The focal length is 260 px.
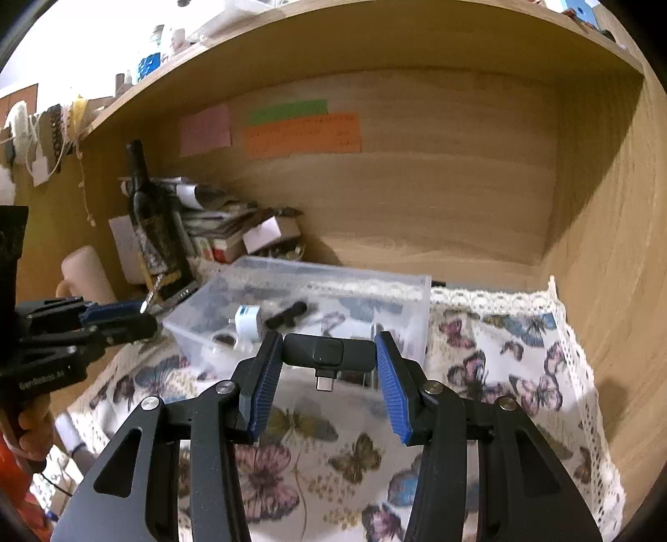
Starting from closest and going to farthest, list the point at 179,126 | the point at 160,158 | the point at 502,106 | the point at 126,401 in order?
1. the point at 126,401
2. the point at 502,106
3. the point at 179,126
4. the point at 160,158

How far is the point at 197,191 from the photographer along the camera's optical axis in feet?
1.160

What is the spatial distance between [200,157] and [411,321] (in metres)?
0.494

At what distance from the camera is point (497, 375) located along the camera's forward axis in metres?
0.221

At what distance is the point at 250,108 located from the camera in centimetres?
36.3

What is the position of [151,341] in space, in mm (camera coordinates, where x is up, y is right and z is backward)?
(-97, -264, -312)

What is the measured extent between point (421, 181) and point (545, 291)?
0.832 feet

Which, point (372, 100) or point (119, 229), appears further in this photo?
point (119, 229)

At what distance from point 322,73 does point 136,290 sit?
21.73 inches

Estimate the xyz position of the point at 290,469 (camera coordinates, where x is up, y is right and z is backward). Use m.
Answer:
(-0.161, -0.031, -0.170)

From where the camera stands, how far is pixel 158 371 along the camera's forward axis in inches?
10.30

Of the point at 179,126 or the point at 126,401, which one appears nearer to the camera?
the point at 126,401

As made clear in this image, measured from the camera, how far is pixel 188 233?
1.260 ft

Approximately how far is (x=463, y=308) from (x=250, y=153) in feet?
1.408

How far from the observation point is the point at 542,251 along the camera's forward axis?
12.36 inches

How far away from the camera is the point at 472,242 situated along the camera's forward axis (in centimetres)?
36.3

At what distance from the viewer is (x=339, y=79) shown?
11.86 inches

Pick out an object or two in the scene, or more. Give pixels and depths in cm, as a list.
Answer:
- wooden shelf [417,200]: 36.5 cm
